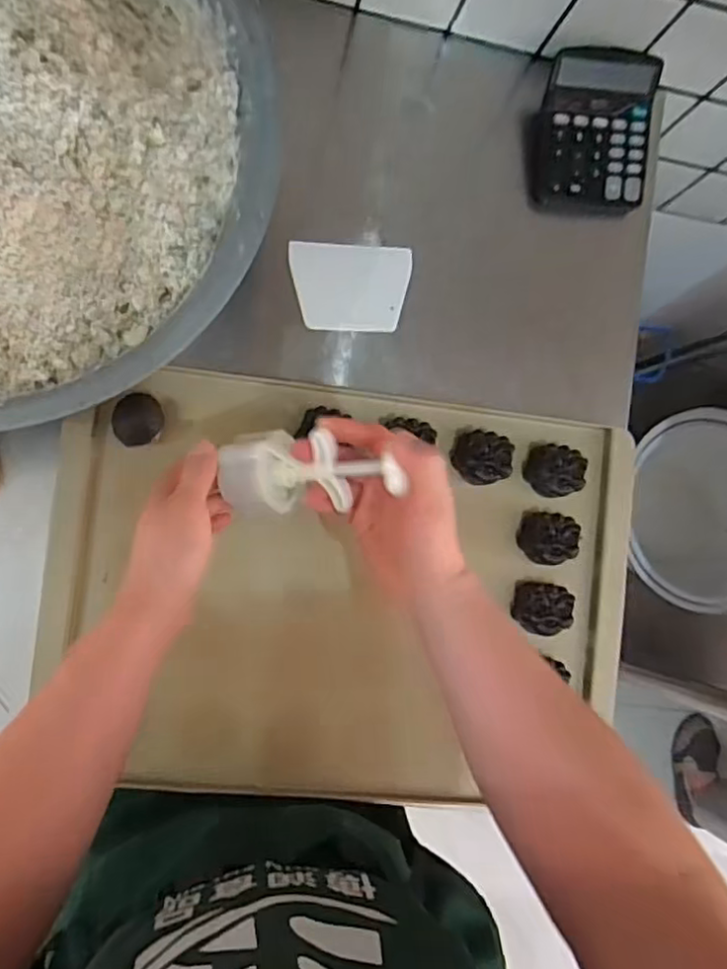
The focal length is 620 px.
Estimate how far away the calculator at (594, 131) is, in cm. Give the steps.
Endpoints: (594, 46), (594, 216)
Actual size ≈ 17.7 cm
Size in pixels = 216 − 46 = 170 px
Distance = focal length × actual size ÷ size in pixels = 620 × 17.7 ÷ 170 = 64.6 cm
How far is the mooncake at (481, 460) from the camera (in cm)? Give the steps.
Endpoints: (449, 457), (513, 457)
Actual size ≈ 6.5 cm
Size in pixels = 513 − 449 = 64 px
Distance = focal length × actual size ÷ size in pixels = 620 × 6.5 ÷ 64 = 63.0 cm
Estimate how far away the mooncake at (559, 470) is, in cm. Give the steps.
Endpoints: (521, 470), (587, 470)
Actual size ≈ 6.7 cm
Size in pixels = 587 − 521 = 66 px
Distance = focal length × actual size ÷ size in pixels = 620 × 6.7 ÷ 66 = 62.9 cm
